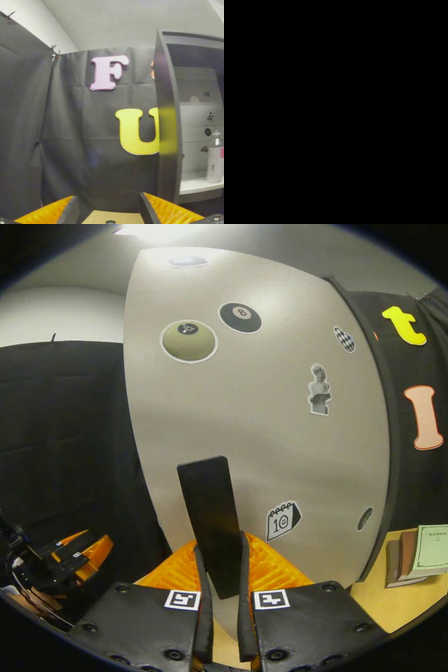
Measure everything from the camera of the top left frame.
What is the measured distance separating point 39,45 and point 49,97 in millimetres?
526

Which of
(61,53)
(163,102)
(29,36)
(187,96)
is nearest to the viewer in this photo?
(163,102)

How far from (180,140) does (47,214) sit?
39.9cm

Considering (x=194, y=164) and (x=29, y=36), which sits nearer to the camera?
(x=194, y=164)

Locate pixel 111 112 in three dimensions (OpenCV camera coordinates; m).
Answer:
(-0.003, 0.000, 0.995)

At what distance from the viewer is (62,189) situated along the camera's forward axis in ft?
2.85

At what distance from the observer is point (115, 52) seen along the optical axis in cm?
115.0

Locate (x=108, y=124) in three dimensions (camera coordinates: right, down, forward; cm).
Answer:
(-2.4, 9.3, 97.1)

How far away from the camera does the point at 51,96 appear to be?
1.05 meters

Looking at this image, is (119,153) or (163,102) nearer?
(163,102)

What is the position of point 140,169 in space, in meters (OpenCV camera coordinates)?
(0.179, 0.408, 0.848)

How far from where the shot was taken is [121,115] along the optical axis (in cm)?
97.3

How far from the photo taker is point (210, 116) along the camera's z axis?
686 mm

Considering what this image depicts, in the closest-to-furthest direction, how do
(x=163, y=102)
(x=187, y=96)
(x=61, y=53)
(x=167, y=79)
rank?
(x=167, y=79)
(x=163, y=102)
(x=187, y=96)
(x=61, y=53)

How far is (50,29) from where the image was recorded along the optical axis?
5.540 feet

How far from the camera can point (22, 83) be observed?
0.84 m

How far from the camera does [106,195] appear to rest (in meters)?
0.84

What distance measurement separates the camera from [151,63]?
1.06 metres

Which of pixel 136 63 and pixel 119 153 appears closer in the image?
pixel 119 153

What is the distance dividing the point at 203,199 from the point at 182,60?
871 mm

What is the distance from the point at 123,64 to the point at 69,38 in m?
1.88

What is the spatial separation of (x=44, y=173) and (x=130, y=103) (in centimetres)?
82.8

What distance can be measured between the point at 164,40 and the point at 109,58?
694mm
